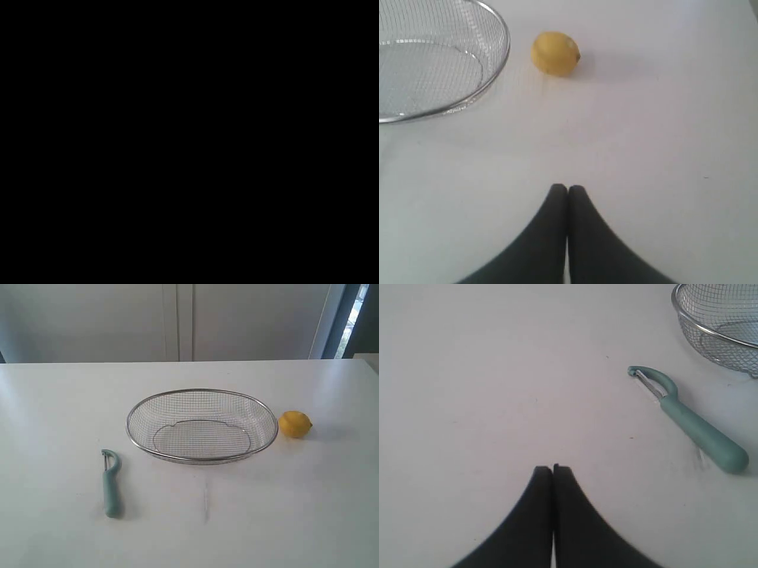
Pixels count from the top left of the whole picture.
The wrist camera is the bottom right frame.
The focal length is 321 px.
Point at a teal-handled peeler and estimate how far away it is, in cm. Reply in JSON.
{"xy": [692, 424], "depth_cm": 29.3}
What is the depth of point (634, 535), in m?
0.229
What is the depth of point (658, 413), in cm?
32.5
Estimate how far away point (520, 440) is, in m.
0.294
